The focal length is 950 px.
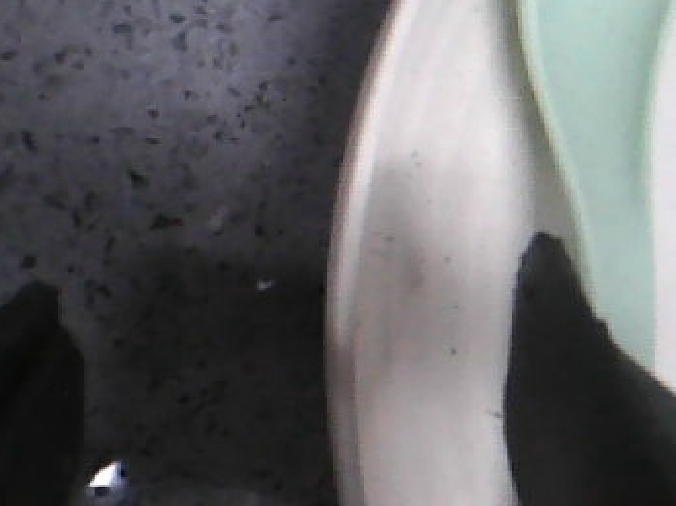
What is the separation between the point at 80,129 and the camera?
0.135m

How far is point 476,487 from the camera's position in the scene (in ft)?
0.548

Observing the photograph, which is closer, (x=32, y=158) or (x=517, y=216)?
(x=32, y=158)

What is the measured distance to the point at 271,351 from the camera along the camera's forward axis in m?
0.151

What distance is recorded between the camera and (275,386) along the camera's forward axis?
0.152 meters

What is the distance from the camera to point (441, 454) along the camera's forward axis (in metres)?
0.165

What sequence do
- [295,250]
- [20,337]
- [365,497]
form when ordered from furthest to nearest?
1. [295,250]
2. [365,497]
3. [20,337]

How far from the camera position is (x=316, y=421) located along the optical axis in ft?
0.508

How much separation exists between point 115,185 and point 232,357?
3.2cm

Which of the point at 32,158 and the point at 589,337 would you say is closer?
the point at 589,337

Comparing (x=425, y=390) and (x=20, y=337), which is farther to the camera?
(x=425, y=390)

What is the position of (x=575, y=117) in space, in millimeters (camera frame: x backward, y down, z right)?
(-154, -22, 38)

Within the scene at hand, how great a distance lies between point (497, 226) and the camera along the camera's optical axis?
0.167 metres

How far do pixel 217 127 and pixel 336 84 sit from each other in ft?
0.070

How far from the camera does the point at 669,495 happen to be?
8.3 cm

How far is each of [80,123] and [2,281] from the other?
0.024 m

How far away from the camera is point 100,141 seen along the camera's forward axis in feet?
0.448

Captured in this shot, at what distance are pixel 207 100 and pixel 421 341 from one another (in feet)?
0.178

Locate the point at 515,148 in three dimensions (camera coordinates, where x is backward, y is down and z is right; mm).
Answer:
(-166, -18, 31)

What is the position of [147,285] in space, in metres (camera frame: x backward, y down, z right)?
(-0.141, 0.005, -0.028)

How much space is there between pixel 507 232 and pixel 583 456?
7.3cm

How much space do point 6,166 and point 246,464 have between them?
58mm

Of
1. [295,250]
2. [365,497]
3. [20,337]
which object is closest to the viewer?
[20,337]
